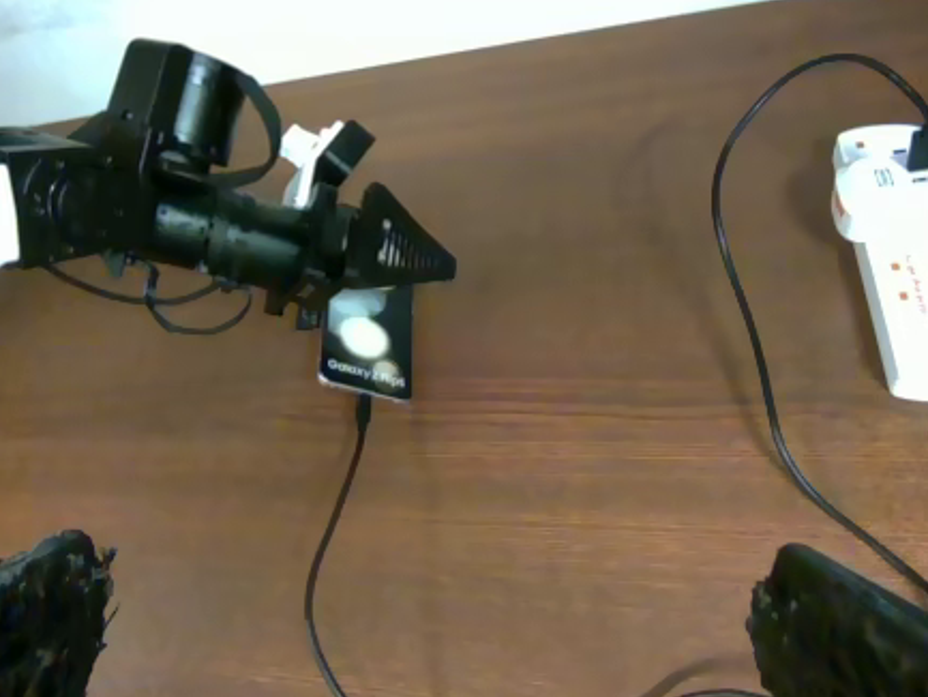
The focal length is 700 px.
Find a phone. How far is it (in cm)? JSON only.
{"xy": [369, 316], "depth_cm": 50.2}
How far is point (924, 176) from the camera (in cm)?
42.5
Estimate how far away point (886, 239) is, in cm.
44.1
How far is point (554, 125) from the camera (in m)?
0.625
